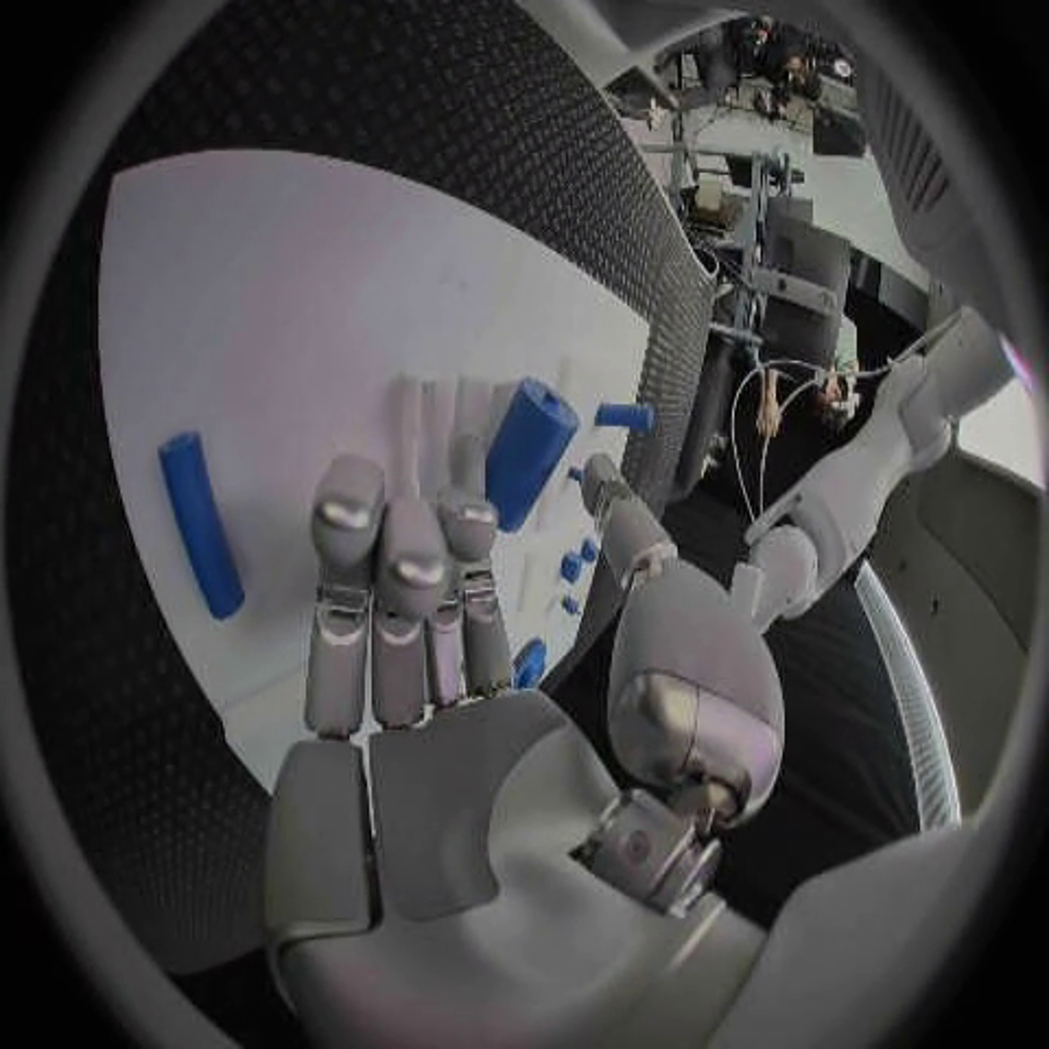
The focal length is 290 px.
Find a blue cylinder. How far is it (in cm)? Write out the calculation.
Pixel: (532, 451)
Edge pixels: (492, 441), (551, 471)
Size in the image = √((551 − 492)² + (471 − 441)²) = 66 px
Real size ≈ 3.3 cm
Depth = focal length × real size / size in the image = 290 × 3.3 / 66 = 14.5 cm
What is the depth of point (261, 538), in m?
0.088
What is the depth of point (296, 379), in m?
0.082
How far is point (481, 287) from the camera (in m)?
0.124
